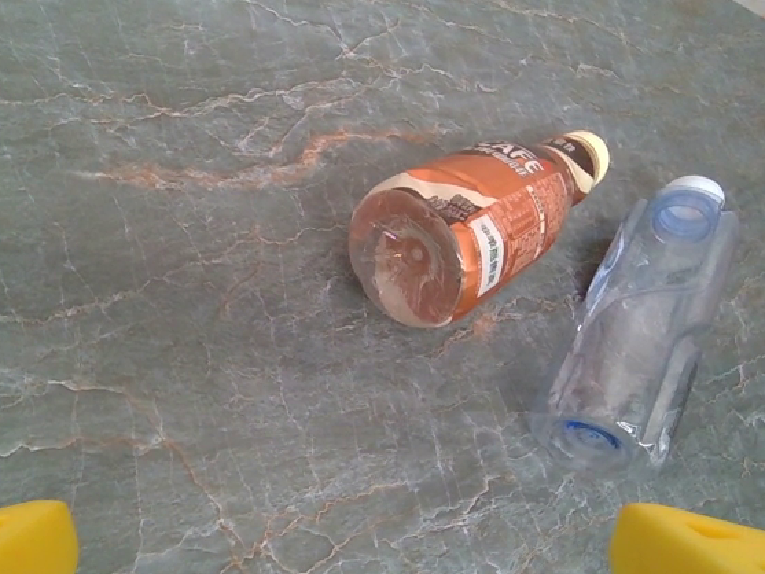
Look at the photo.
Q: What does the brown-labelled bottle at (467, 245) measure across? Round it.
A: approx. 5 cm
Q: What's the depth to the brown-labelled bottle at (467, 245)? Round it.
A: approx. 18 cm
